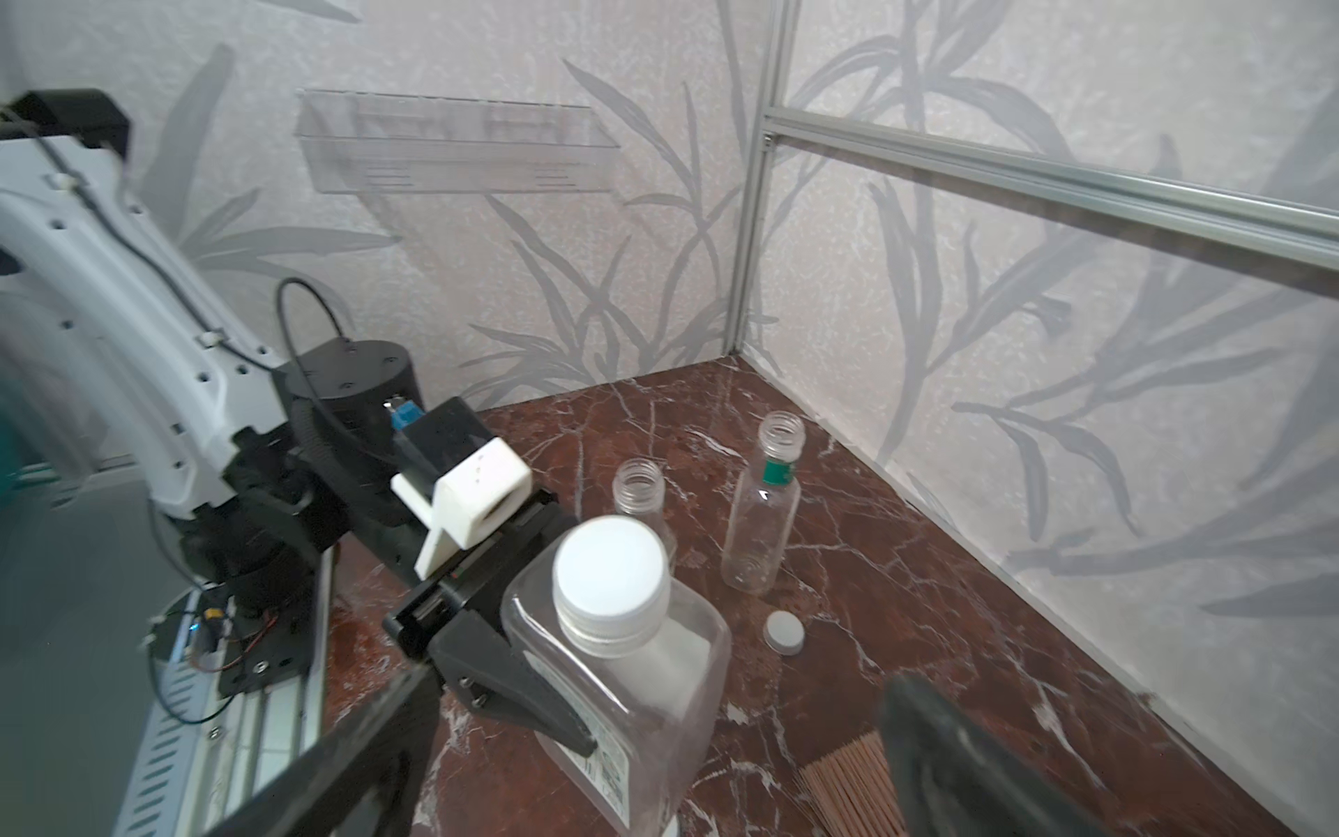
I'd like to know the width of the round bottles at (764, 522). The round bottles at (764, 522): about 6.2 centimetres.
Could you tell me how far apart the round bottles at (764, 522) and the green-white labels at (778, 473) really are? Just about 5.6 centimetres.
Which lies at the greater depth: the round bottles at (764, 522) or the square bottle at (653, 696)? The round bottles is deeper.
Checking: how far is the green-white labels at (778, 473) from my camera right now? About 44.3 centimetres.
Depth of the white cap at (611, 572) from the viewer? About 15.6 centimetres.
